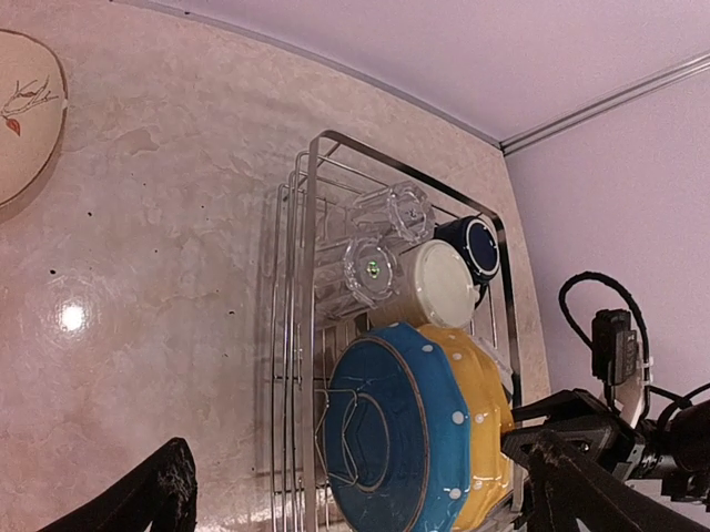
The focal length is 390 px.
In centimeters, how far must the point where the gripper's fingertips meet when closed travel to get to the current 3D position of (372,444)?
19.9

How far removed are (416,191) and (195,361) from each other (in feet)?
0.866

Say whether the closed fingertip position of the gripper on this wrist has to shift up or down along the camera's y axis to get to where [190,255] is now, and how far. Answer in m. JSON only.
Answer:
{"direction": "up", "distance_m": 0.061}

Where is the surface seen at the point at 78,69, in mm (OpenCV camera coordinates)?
(-277, -197, 287)

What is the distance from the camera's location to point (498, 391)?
26.3 cm

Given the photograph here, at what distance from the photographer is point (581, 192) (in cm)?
78.4

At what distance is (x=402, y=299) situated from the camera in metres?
0.376

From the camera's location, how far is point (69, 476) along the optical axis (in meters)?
0.216

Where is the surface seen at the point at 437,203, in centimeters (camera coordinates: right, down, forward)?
(13.0, -10.2, 61.5)

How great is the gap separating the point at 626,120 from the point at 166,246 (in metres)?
0.914

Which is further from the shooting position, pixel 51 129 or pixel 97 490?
pixel 51 129

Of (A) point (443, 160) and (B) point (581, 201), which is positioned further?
(B) point (581, 201)

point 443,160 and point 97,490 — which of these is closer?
point 97,490

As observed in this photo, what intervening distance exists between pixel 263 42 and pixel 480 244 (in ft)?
1.270

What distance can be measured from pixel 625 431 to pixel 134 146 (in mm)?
481

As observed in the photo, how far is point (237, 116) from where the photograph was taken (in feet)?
1.332

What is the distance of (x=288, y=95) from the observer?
46.3 centimetres

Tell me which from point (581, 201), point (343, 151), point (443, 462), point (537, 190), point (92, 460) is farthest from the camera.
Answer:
point (537, 190)

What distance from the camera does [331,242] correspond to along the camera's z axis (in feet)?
1.085

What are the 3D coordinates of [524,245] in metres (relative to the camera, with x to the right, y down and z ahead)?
(0.371, -0.047, 0.812)

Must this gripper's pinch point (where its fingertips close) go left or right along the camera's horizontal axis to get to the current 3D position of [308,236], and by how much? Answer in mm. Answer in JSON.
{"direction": "left", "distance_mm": 37}

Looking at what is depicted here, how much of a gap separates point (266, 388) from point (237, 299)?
0.088 m

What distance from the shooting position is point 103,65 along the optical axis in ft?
1.006

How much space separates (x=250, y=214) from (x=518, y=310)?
0.558m

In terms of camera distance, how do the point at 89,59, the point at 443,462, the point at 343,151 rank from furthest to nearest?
the point at 343,151 > the point at 89,59 > the point at 443,462

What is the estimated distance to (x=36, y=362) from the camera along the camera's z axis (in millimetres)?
225

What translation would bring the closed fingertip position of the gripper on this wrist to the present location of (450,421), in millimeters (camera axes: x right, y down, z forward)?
(56, 43, 127)
